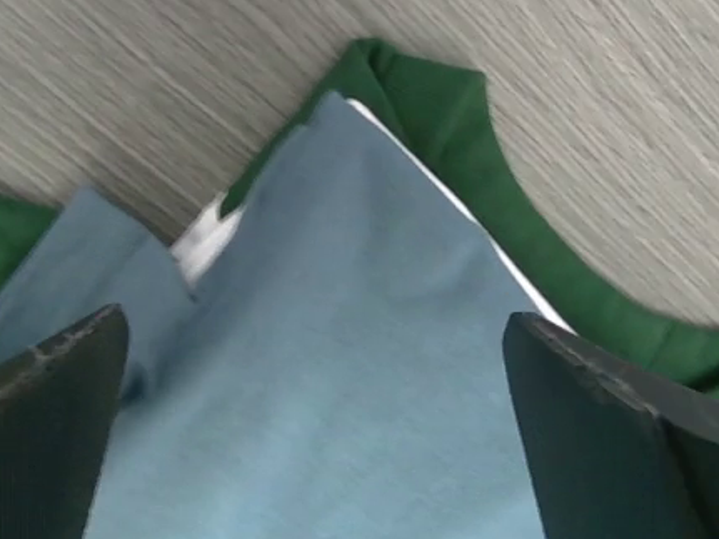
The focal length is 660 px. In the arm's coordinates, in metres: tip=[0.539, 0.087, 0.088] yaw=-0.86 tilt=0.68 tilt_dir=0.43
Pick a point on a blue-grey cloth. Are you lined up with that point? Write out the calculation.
Blue-grey cloth: pixel (314, 476)
Going straight down, the gripper lands at: (293, 276)
Gap right in the image: about 0.005 m
Gap up in the image: about -0.062 m
Image right, in the arm's axes = (cos(yaw), sin(yaw)) = (cos(-0.86), sin(-0.86)) = (0.652, -0.758)
Image up, in the arm's axes = (-sin(yaw), cos(yaw)) = (0.758, 0.652)
Move = gap right * image right + gap up * image up = 0.005 * (0.652, -0.758) + (-0.062) * (0.758, 0.652) = (-0.044, -0.044) m
New position = tip + move = (0.539, 0.087) + (-0.044, -0.044) = (0.495, 0.043) m
Distance to move = sqrt((-0.044)^2 + (-0.044)^2) = 0.062 m
Lined up (within 0.02 m)? 0.062 >= 0.02, so no
